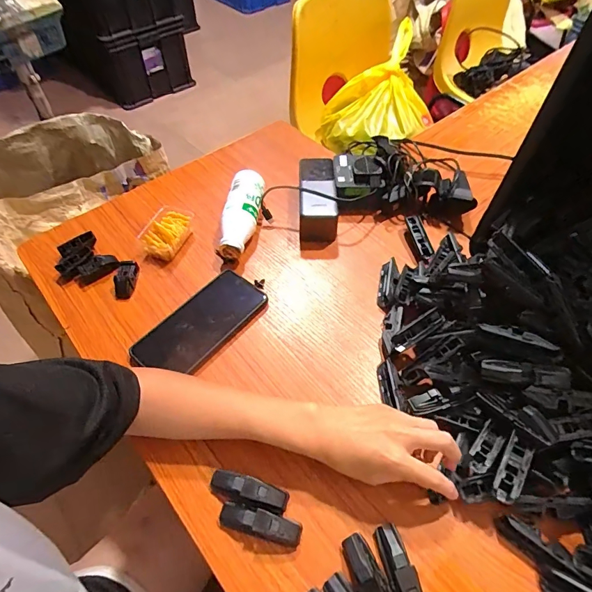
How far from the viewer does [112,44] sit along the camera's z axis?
207.8 cm

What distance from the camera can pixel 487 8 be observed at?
115.9 cm

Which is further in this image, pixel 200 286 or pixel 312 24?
pixel 312 24

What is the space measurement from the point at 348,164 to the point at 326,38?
574mm

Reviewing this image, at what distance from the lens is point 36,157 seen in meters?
0.682

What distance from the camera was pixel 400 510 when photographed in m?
0.362

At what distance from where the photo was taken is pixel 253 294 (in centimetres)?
50.2

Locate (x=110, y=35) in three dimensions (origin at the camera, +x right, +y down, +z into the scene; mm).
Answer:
(-968, -1357, 2041)

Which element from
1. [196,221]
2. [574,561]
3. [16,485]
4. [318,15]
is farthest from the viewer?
[318,15]

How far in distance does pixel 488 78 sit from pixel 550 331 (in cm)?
115.7

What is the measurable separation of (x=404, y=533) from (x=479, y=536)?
0.067m

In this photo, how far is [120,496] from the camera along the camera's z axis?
0.685 metres

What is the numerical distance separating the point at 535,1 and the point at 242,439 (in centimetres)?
252.0

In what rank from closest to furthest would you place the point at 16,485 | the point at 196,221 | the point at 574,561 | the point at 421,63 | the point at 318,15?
the point at 16,485 → the point at 574,561 → the point at 196,221 → the point at 318,15 → the point at 421,63

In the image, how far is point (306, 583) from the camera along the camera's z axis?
33.1cm

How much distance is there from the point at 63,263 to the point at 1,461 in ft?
1.050

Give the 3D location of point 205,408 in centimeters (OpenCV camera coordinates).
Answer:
(-8.7, 10.8, 37.5)

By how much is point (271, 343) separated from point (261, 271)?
112 mm

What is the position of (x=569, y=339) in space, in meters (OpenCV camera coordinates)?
(0.265, 0.042, 0.379)

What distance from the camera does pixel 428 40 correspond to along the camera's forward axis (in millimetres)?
1361

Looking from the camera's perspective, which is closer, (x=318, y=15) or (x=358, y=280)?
(x=358, y=280)

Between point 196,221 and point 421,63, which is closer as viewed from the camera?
point 196,221

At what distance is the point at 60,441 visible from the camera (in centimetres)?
29.9
